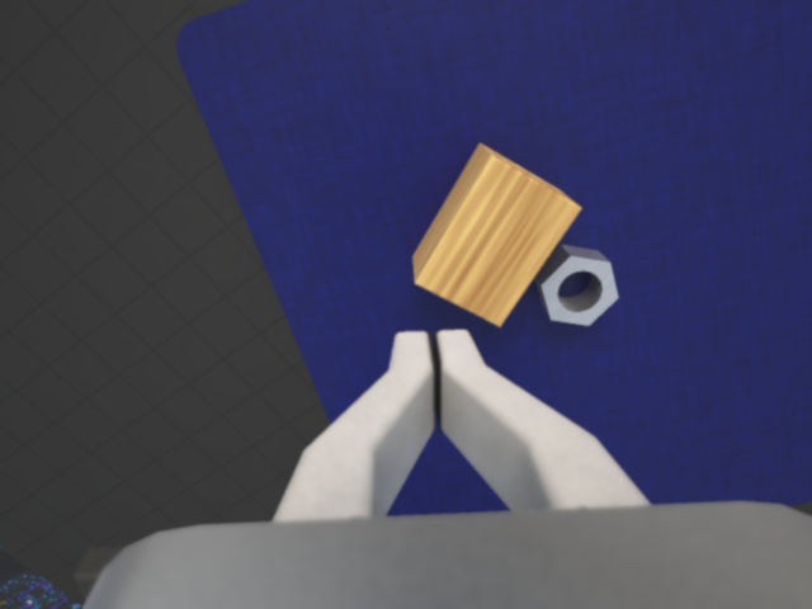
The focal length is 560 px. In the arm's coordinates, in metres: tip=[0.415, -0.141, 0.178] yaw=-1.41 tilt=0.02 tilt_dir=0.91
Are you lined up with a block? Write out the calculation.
Block: at (491, 236)
Going straight down, the gripper lands at: (415, 216)
Gap right in the picture: about 0.036 m
Gap up in the picture: about 0.000 m
Picture right, in the arm's axes = (cos(yaw), sin(yaw)) = (cos(-1.41), sin(-1.41)) = (0.160, -0.987)
Picture up, in the arm's axes = (-sin(yaw), cos(yaw)) = (0.987, 0.160)
Move = gap right * picture right + gap up * picture up = 0.036 * (0.160, -0.987) + 0.000 * (0.987, 0.160) = (0.006, -0.036) m
Target = tip + move = (0.415, -0.141) + (0.006, -0.036) = (0.421, -0.177) m
Length of the move = sqrt(0.006^2 + (-0.036)^2) = 0.036 m
Lined up (within 0.02 m)? 0.036 >= 0.02, so no
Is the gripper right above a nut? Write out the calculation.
Nut: at (586, 300)
Going straight down, the gripper lands at: (415, 216)
Gap right in the picture: about 0.097 m
Gap up in the picture: about -0.049 m
Picture right, in the arm's axes = (cos(yaw), sin(yaw)) = (cos(-1.41), sin(-1.41)) = (0.160, -0.987)
Picture up, in the arm's axes = (-sin(yaw), cos(yaw)) = (0.987, 0.160)
Move = gap right * picture right + gap up * picture up = 0.097 * (0.160, -0.987) + (-0.049) * (0.987, 0.160) = (-0.033, -0.104) m
Target = tip + move = (0.415, -0.141) + (-0.033, -0.104) = (0.382, -0.245) m
Length of the move = sqrt((-0.033)^2 + (-0.104)^2) = 0.109 m
Lined up (within 0.02 m)? 0.109 >= 0.02, so no
